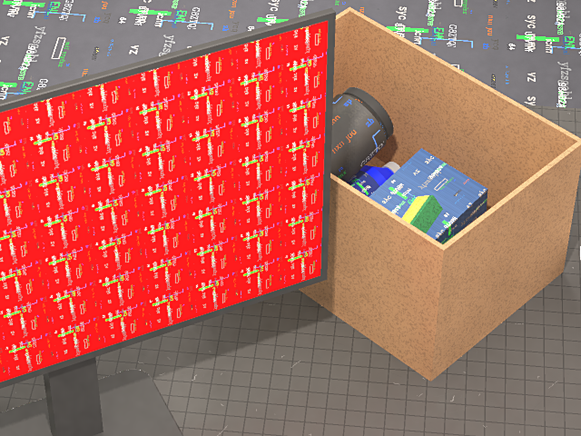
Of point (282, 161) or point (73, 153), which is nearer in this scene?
point (73, 153)

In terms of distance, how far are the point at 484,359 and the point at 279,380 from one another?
0.825 ft

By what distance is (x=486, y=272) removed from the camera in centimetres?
202.1

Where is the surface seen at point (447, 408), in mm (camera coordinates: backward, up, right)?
(-2030, -225, 185)

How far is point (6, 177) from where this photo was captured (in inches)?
65.37

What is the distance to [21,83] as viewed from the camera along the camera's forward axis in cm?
360.5

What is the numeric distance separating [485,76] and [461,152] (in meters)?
1.450

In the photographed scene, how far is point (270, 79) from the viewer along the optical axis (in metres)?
1.731

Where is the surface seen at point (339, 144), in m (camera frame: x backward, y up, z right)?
(-2.145, 0.091, 0.062)

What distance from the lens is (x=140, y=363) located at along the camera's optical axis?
2077 millimetres

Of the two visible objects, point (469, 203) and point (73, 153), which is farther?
point (469, 203)

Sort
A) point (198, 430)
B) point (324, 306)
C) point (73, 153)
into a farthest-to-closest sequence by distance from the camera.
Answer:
1. point (324, 306)
2. point (198, 430)
3. point (73, 153)

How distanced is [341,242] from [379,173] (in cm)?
21.1

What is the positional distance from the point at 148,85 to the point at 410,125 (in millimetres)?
664

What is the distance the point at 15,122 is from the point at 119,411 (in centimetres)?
50.4

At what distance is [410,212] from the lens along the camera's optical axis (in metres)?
2.084

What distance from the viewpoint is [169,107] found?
5.561 ft

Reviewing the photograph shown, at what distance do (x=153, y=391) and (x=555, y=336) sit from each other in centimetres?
49.8

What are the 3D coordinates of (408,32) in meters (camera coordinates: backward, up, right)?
(-3.744, 0.404, 0.258)

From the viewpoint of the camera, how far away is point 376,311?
2067mm

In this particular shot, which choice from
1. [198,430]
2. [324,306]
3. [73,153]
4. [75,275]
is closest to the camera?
[73,153]

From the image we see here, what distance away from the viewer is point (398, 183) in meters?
2.126
